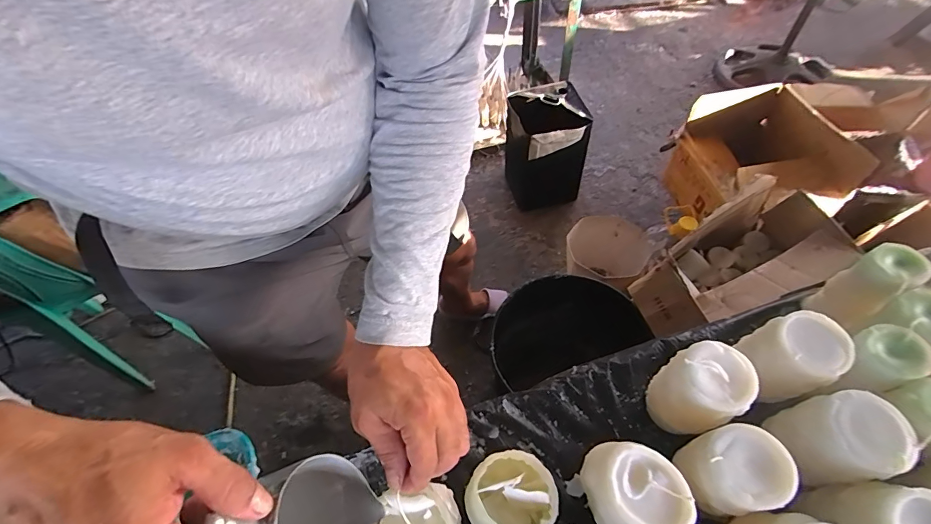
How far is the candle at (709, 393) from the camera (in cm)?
38.5
